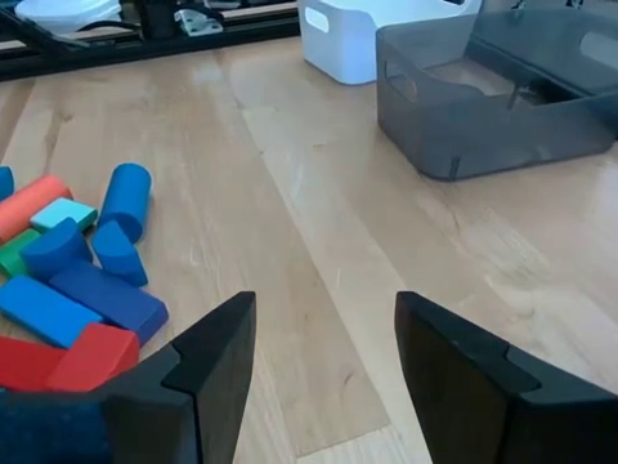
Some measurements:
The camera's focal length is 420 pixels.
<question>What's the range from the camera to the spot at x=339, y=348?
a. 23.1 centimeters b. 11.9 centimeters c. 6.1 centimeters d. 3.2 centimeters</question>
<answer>a</answer>
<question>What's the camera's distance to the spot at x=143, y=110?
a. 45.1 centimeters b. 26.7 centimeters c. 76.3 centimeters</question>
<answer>a</answer>
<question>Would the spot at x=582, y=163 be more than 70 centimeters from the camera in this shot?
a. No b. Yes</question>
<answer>a</answer>
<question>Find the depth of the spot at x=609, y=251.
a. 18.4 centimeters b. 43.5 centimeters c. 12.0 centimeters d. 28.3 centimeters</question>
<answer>d</answer>
